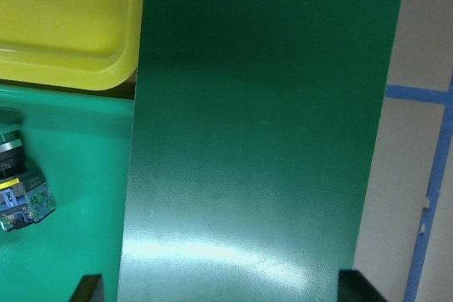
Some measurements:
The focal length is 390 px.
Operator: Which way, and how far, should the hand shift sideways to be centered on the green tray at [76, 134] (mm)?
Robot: 105 mm to the left
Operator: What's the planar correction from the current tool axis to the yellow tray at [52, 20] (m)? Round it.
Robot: 0.12 m to the left; 0.14 m up
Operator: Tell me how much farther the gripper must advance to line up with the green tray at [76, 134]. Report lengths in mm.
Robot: 160 mm
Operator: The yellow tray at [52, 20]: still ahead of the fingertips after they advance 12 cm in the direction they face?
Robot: Yes
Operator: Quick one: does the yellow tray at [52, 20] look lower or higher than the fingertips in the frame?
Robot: Higher
